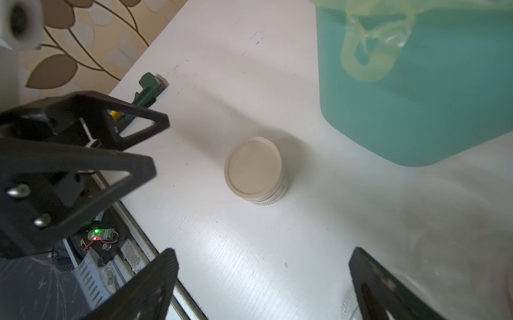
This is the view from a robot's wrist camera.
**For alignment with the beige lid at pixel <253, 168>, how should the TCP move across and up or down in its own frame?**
1.0 centimeters left and 2.6 centimeters down.

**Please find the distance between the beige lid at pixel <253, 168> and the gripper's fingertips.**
13.8 centimeters.

